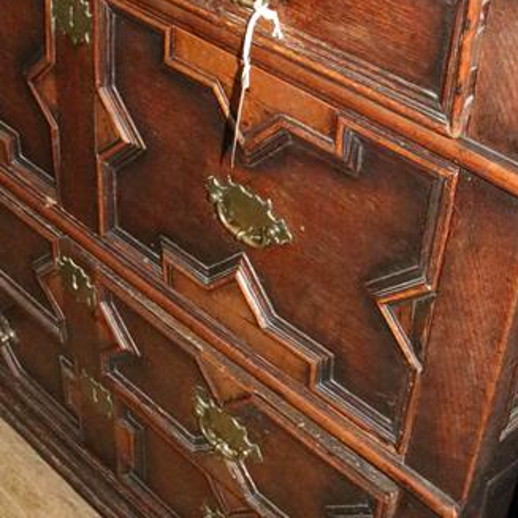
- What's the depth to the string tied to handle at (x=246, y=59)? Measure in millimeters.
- Its depth is about 1322 millimeters.
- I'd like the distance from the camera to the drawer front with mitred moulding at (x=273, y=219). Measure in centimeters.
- Somewhere near 143.2 centimeters.
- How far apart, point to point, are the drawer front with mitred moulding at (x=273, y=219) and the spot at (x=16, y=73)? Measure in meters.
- Best guess: 0.404 meters.
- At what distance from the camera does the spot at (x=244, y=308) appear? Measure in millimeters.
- Around 1514 millimeters.
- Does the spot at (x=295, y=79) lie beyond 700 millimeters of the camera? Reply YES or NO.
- YES
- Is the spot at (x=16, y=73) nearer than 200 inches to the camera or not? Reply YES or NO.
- YES
